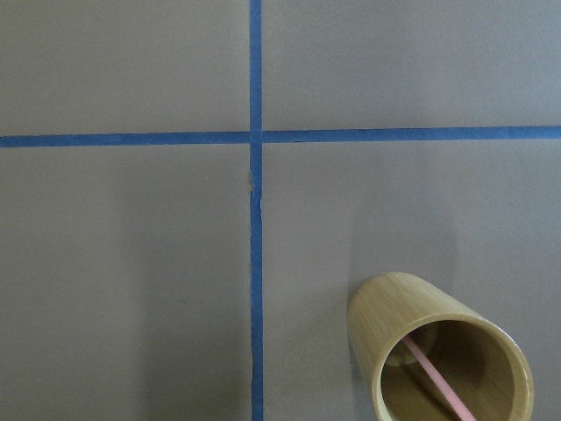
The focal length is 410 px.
What's the depth to pixel column 160, row 263 in cm? Digits only.
Answer: 34.6
Quick check: how far is pixel column 325, row 322 from pixel column 160, row 263 in cm? Digits only.
Answer: 14.9
Depth reading at pixel column 443, row 31 in cm? Digits only.
Answer: 33.2
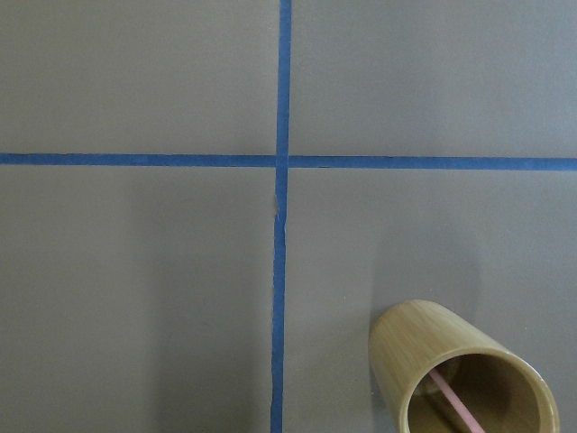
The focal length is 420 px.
What's the depth to pixel column 58, row 302 in cm? Digits only.
Answer: 36.1
Quick check: how far is pixel column 389, row 363 from pixel column 515, row 120 in cm? Digits only.
Answer: 22.5
Depth reading at pixel column 515, row 120 in cm? Digits only.
Answer: 34.4
